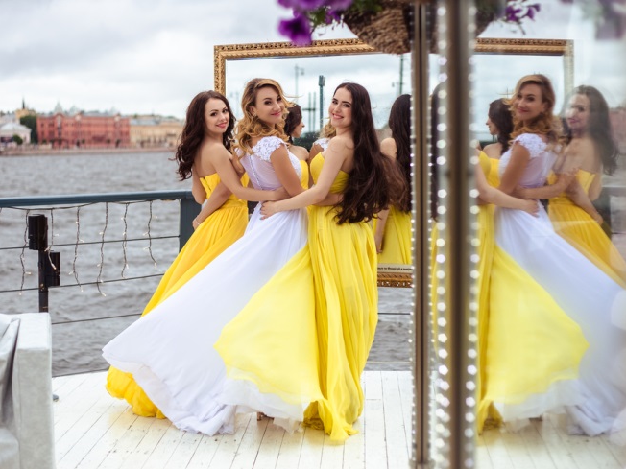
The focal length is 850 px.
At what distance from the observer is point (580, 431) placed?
1471 mm

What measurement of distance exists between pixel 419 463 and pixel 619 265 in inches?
42.4

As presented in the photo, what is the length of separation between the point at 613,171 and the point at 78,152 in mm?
22879

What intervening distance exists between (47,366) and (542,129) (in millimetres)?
1959

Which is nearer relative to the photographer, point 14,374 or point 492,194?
point 492,194

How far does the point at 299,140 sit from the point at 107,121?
25241mm

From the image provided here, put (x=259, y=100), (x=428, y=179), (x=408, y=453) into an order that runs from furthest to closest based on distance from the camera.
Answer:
(x=259, y=100) > (x=408, y=453) > (x=428, y=179)

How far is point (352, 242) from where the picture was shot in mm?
4100

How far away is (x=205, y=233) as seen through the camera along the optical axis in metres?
4.48

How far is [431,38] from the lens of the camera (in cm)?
196

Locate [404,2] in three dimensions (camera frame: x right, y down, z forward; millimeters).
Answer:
(224, -567, 2061)

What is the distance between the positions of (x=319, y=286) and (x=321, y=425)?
0.65m

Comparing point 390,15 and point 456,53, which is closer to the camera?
point 456,53

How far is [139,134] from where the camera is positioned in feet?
54.3

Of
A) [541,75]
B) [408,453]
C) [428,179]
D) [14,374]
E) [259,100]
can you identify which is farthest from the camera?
[259,100]

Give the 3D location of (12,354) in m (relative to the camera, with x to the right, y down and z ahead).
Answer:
(-1.02, 0.41, 2.89)

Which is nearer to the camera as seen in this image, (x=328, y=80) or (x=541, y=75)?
(x=541, y=75)

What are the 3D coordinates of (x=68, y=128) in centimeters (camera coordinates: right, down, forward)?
(-803, -350, 2784)

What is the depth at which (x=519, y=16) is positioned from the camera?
160 centimetres

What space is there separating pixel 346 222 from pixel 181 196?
1.29m

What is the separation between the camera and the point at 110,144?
23855 millimetres

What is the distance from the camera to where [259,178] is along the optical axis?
13.9 ft

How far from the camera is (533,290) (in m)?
1.65
